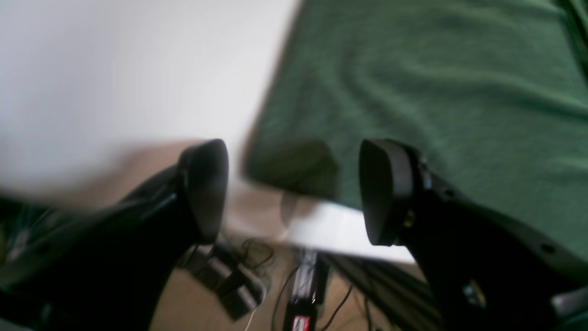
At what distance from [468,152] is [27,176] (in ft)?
0.752

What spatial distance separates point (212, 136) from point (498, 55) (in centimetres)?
18.3

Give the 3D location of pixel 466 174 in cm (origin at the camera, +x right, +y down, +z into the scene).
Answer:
(10.4, 0.4, 15.4)

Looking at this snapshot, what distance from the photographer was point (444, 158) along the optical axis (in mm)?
150

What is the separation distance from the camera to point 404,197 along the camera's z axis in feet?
0.246

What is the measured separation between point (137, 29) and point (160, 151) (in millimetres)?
59

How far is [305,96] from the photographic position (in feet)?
0.433

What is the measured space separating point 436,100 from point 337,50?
68 mm

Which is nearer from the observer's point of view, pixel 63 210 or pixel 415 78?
pixel 63 210

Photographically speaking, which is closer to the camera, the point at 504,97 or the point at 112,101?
the point at 112,101

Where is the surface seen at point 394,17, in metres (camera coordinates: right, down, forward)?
(0.056, -0.089, 0.146)

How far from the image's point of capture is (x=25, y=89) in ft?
0.351

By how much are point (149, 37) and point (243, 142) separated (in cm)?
6.6

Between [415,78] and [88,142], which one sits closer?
[88,142]

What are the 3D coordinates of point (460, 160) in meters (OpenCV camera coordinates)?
(0.100, -0.005, 0.153)

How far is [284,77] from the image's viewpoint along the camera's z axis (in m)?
0.130

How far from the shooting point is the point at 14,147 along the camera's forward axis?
105 millimetres

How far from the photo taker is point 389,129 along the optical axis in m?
0.141

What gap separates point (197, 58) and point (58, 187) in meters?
0.085

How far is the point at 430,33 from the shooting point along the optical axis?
15.0cm

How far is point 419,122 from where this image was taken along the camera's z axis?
0.147m
